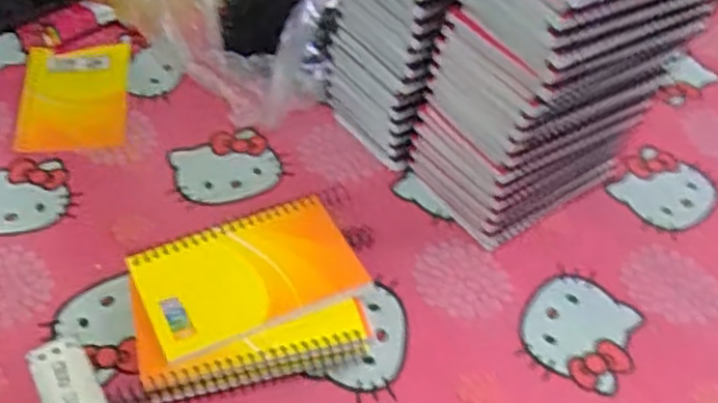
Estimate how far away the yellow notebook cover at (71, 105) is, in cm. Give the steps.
Edge pixels: (19, 98), (127, 98)
True size ≈ 8.7 cm
Size in pixels = 127 - 19 = 108 px
Focal length ≈ 720 px
Depth = focal length * true size / size in pixels = 720 * 8.7 / 108 = 58.0 cm
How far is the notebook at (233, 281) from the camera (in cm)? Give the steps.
Edge pixels: (147, 315), (344, 237)
True size ≈ 13.1 cm
Size in pixels = sqrt((344 - 147)^2 + (315 - 237)^2) = 212 px
Depth = focal length * true size / size in pixels = 720 * 13.1 / 212 = 44.5 cm
